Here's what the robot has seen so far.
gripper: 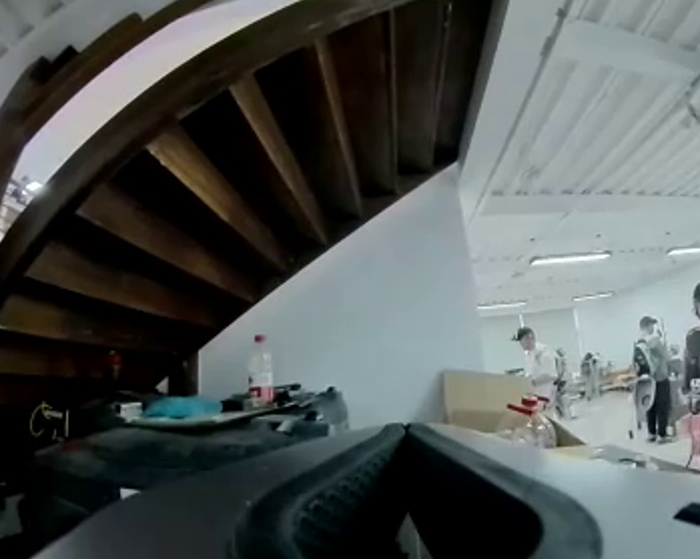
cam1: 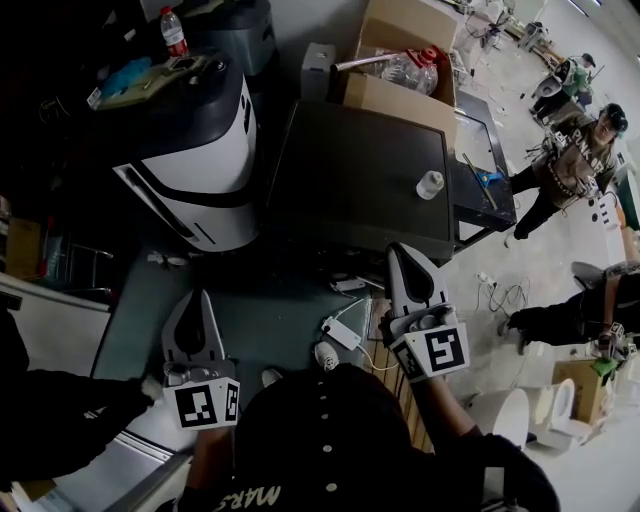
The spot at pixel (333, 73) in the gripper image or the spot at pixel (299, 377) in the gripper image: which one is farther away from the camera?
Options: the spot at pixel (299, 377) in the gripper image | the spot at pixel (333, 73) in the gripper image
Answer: the spot at pixel (299, 377) in the gripper image
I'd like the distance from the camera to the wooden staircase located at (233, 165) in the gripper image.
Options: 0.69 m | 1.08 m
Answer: 1.08 m
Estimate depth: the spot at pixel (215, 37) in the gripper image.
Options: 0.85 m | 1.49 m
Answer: 0.85 m
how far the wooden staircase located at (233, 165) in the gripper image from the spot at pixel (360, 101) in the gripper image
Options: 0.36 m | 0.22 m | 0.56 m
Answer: 0.56 m
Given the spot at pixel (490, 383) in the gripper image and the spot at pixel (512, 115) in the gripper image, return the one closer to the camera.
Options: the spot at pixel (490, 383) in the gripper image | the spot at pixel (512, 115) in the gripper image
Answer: the spot at pixel (512, 115) in the gripper image
